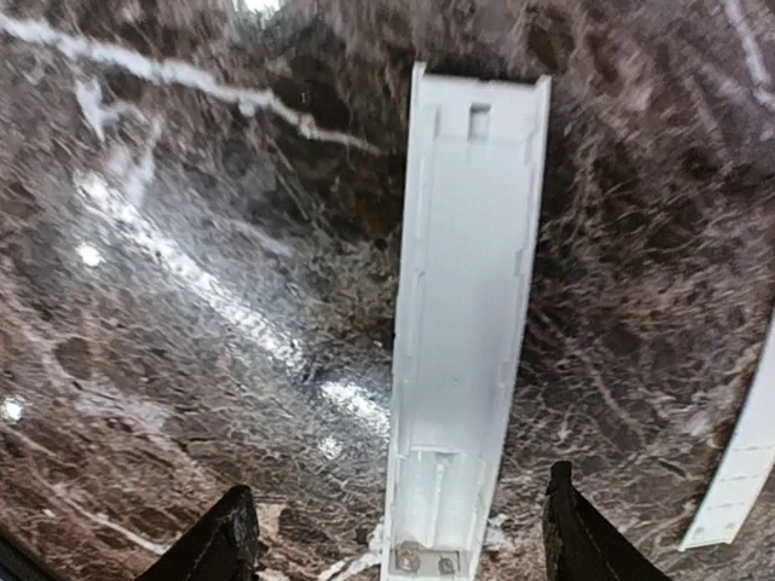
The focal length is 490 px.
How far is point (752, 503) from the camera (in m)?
0.15
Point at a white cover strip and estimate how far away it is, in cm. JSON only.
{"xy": [476, 133], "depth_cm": 9.8}
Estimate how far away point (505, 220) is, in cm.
10.2
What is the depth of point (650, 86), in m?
0.12
